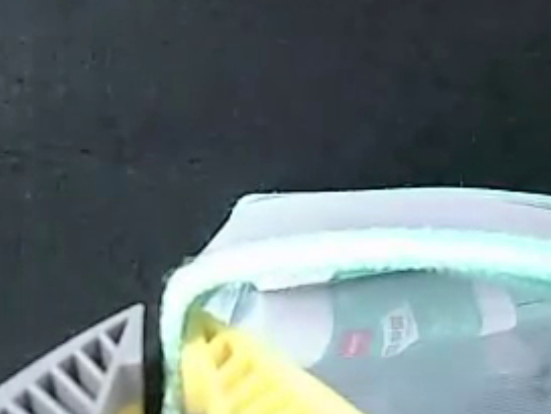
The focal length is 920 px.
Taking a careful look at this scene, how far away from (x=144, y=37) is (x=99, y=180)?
57mm

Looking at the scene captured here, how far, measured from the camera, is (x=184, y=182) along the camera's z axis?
0.326 meters

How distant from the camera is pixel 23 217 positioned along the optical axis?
1.066 ft

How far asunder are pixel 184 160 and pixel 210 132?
0.014 m

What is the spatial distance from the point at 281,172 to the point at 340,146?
0.89 inches

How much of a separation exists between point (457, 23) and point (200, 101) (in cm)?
9.6

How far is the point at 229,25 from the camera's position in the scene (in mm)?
337

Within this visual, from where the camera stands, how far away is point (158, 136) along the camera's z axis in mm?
329

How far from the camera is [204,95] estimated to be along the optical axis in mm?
332

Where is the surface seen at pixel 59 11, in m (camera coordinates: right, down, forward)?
(-0.081, -0.074, 0.340)

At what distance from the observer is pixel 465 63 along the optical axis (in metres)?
0.331

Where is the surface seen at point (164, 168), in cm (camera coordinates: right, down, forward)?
(-4.0, -1.4, 32.7)

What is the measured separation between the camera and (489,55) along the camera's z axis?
331 millimetres

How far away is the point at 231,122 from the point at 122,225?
0.177ft

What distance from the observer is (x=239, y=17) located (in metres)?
0.337

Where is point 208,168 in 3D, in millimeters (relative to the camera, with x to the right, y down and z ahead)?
(-24, -14, 326)

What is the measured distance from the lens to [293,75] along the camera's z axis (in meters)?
0.332

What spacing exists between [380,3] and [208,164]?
86 mm
